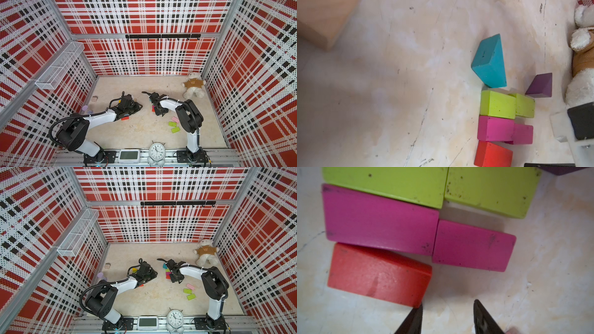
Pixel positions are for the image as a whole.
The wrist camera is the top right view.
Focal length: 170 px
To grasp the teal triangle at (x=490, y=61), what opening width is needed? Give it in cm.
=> 3.8cm
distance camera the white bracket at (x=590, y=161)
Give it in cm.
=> 16.0cm
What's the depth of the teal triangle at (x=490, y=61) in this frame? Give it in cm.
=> 18.1cm
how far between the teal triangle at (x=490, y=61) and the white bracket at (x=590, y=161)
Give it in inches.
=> 5.3in
